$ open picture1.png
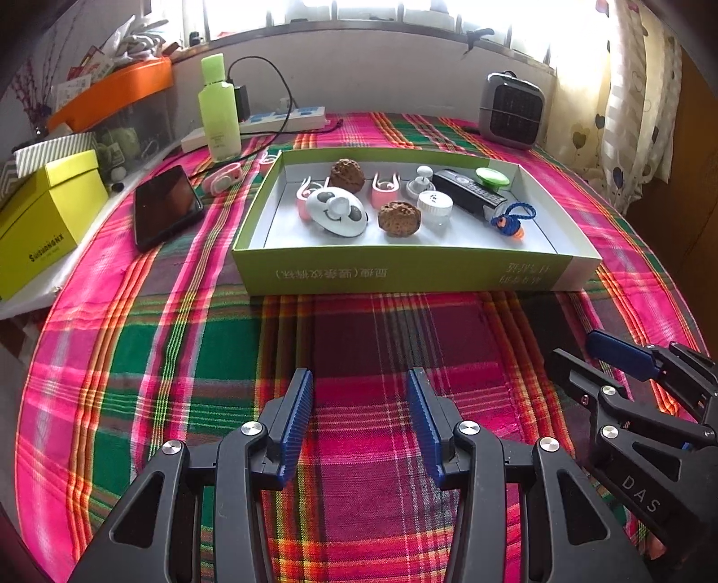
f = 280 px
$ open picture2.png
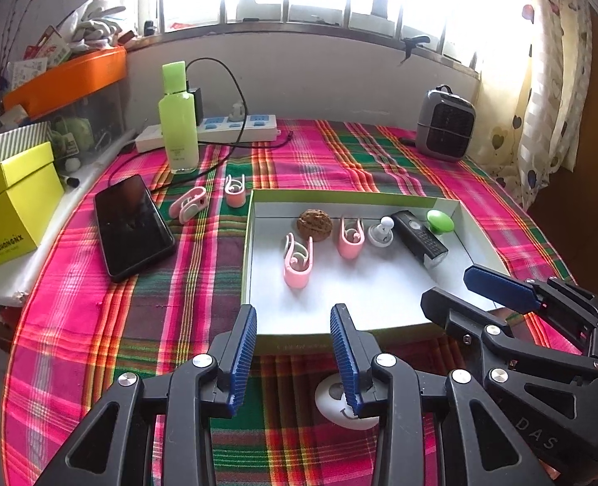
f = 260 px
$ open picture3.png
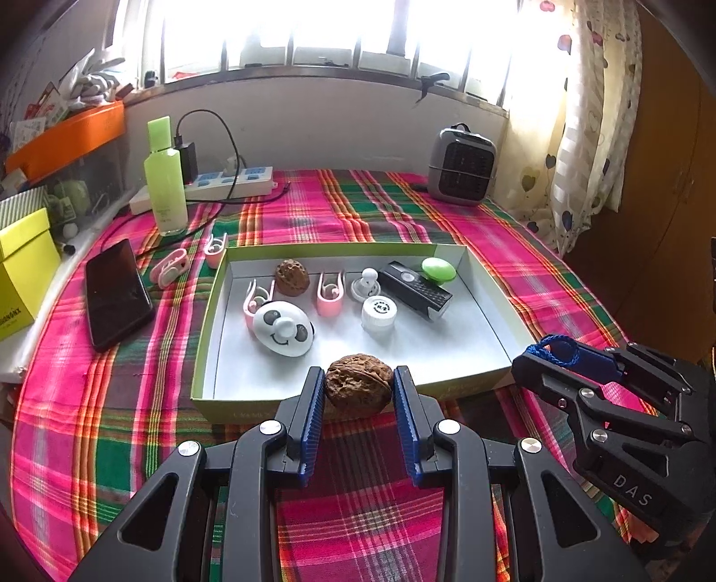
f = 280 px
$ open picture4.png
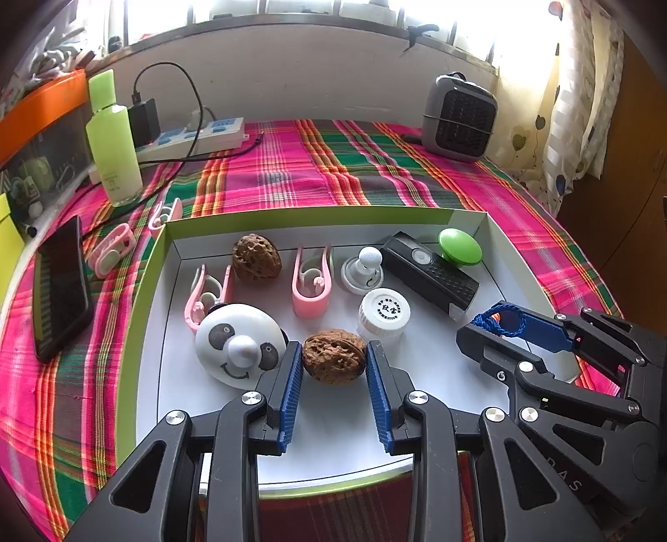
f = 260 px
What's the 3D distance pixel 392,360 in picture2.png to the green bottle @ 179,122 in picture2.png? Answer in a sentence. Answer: Taking depth into account, pixel 392,360 in picture2.png and the green bottle @ 179,122 in picture2.png are 0.33 m apart.
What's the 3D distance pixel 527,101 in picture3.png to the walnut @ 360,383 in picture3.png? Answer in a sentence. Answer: The distance from pixel 527,101 in picture3.png to the walnut @ 360,383 in picture3.png is 0.80 m.
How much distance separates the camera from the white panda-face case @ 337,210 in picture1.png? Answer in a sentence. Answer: The white panda-face case @ 337,210 in picture1.png lies at roughly 0.18 m from the camera.
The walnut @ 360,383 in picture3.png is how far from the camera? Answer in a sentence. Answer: Along the camera's viewing axis, the walnut @ 360,383 in picture3.png is 0.11 m out.
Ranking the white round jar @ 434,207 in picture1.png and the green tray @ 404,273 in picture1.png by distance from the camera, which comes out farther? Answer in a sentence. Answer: Comparing how far the white round jar @ 434,207 in picture1.png and the green tray @ 404,273 in picture1.png are from the camera, the farther is the white round jar.
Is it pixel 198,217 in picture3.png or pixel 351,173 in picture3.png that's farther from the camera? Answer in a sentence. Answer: Of pixel 198,217 in picture3.png and pixel 351,173 in picture3.png, the camera is farther from pixel 351,173 in picture3.png.
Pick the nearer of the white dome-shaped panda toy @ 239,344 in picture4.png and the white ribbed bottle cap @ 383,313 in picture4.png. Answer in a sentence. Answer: Comparing how far the white dome-shaped panda toy @ 239,344 in picture4.png and the white ribbed bottle cap @ 383,313 in picture4.png are from the camera, the nearer is the white dome-shaped panda toy.
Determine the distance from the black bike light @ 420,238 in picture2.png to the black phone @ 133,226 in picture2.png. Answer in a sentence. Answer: Measured point to point, the black bike light @ 420,238 in picture2.png and the black phone @ 133,226 in picture2.png are 0.29 m apart.
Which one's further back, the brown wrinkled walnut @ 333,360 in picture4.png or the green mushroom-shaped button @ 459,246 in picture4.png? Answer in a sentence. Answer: Out of the brown wrinkled walnut @ 333,360 in picture4.png and the green mushroom-shaped button @ 459,246 in picture4.png, the one further from the camera is the green mushroom-shaped button.
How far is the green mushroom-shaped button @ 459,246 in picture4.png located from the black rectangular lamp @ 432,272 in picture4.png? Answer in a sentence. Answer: Measured point to point, the green mushroom-shaped button @ 459,246 in picture4.png and the black rectangular lamp @ 432,272 in picture4.png are 0.03 m apart.
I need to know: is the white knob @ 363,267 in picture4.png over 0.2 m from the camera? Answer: No
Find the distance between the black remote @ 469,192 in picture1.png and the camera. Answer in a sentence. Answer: The depth of the black remote @ 469,192 in picture1.png is 0.20 m.
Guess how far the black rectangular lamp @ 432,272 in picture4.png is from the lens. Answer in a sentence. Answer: The photo places the black rectangular lamp @ 432,272 in picture4.png at a depth of 0.14 m.
